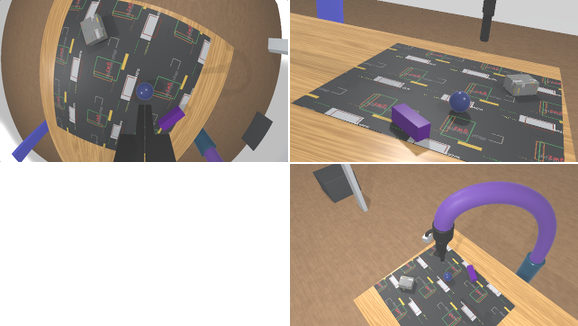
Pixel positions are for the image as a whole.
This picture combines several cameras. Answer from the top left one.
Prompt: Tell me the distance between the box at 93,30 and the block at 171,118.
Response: About 29.5 centimeters

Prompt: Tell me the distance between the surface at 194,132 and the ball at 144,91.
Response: About 27.3 centimeters

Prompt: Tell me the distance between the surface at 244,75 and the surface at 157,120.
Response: About 187.6 centimeters

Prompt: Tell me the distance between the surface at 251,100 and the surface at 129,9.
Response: About 267.9 centimeters

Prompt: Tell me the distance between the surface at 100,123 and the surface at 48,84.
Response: About 24.3 centimeters

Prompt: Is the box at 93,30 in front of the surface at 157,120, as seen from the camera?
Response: Yes

